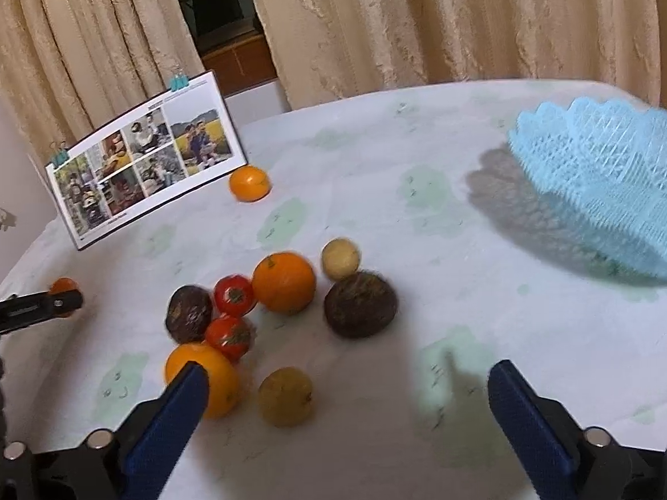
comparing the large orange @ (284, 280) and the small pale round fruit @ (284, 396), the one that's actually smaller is the small pale round fruit.
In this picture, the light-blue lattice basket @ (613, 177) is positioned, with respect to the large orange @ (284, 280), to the right.
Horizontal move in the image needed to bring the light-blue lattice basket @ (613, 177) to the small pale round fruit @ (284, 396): left.
